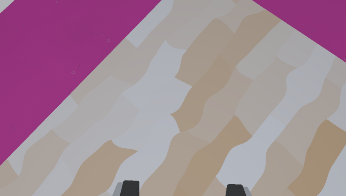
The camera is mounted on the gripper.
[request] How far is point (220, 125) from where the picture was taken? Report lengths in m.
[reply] Point (220, 125) sits about 0.22 m away.
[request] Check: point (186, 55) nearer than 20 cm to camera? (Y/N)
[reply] N
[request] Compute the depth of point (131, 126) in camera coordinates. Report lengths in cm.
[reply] It's 22 cm away.
